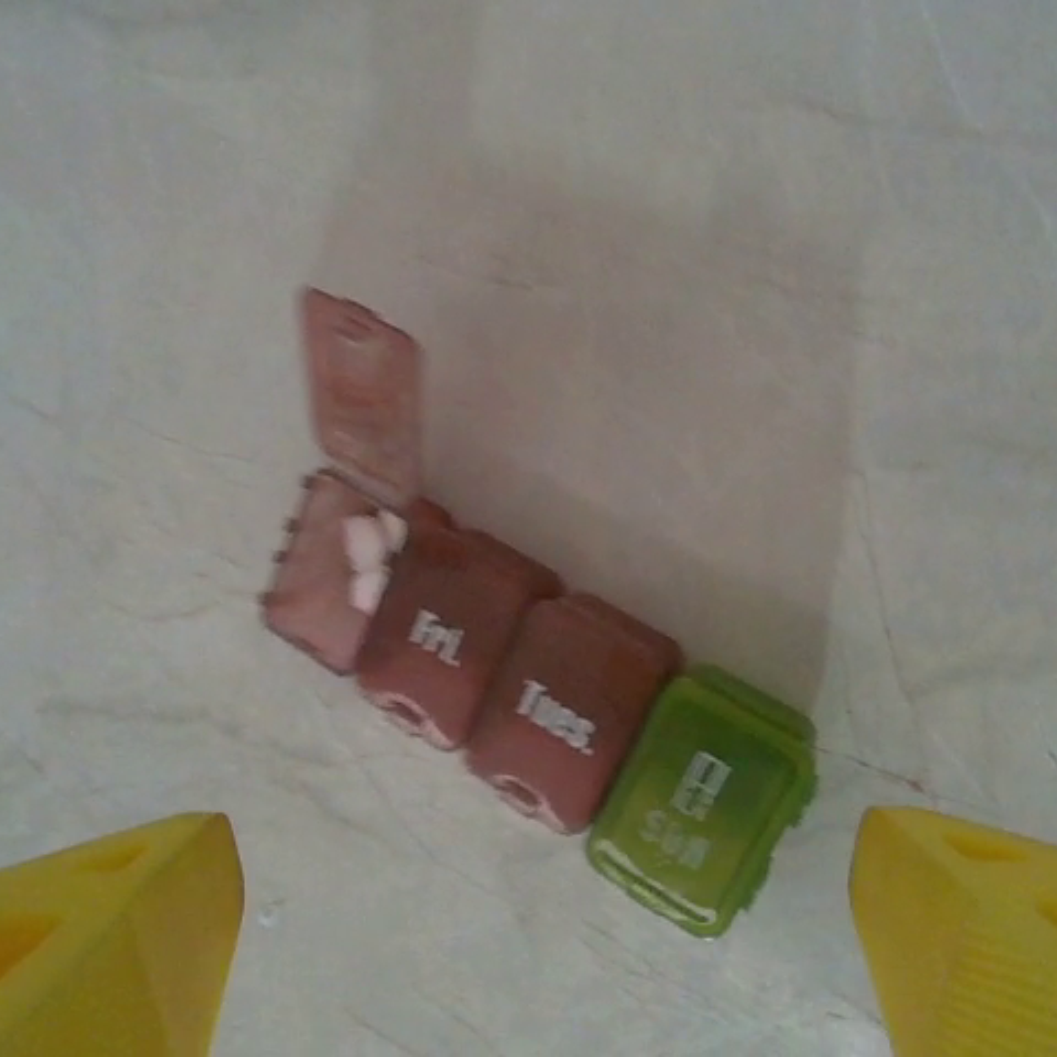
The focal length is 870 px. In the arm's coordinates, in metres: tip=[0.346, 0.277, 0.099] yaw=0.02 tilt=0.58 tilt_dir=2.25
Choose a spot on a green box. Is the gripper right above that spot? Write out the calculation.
Green box: pixel (703, 804)
Going straight down, the gripper lands at: (672, 728)
Offset right in the picture ≈ 0.006 m
Offset up in the picture ≈ -0.012 m
Picture right, in the arm's axes = (cos(yaw), sin(yaw)) = (cos(0.02), sin(0.02)) = (1.000, 0.020)
Picture up, in the arm's axes = (-sin(yaw), cos(yaw)) = (-0.020, 1.000)
Move = offset right × picture right + offset up × picture up = 0.006 × (1.000, 0.020) + (-0.012) × (-0.020, 1.000) = (0.006, -0.012) m
Target = tip + move = (0.346, 0.277) + (0.006, -0.012) = (0.352, 0.265) m
Length of the move = √(0.006² + (-0.012)²) = 0.013 m
Lined up (within 0.02 m)? 0.013 < 0.02, so yes
